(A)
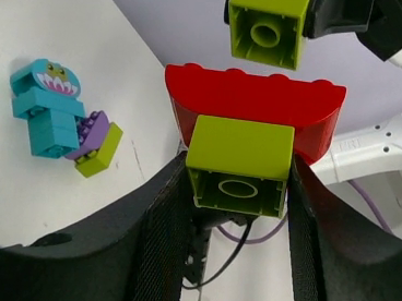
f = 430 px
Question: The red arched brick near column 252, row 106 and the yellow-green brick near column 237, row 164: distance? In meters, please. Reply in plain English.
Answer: Approximately 0.022 m.

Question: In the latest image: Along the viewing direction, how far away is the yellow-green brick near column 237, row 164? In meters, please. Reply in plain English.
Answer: It's 0.127 m away.

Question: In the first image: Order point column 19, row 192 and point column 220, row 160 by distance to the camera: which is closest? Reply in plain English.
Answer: Point column 220, row 160.

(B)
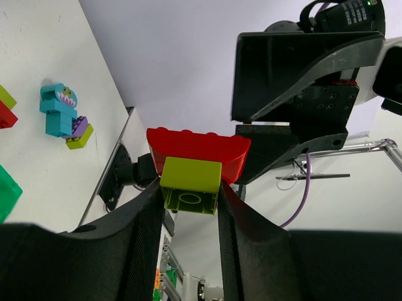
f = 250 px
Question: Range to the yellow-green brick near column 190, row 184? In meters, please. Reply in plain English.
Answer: Approximately 0.128 m.

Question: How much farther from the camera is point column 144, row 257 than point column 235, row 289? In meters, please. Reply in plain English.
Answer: 0.020 m.

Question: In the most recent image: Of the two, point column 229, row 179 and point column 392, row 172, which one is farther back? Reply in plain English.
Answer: That would be point column 392, row 172.

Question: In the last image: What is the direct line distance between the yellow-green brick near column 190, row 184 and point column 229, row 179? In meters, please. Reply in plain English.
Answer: approx 0.037 m

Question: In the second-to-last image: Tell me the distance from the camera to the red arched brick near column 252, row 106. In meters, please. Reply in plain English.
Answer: That's 0.138 m.

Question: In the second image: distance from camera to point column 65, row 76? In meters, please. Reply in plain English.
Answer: About 0.532 m from the camera.

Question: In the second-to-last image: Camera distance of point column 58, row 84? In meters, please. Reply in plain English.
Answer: Its depth is about 0.460 m.

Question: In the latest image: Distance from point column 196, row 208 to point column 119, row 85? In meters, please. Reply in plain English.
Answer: I get 0.768 m.

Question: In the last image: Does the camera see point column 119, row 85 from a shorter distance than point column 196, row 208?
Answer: no

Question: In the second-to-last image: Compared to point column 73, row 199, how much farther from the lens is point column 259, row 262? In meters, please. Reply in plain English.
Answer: 0.328 m.

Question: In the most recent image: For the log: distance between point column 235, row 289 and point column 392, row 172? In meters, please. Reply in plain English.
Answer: Estimated: 1.363 m.

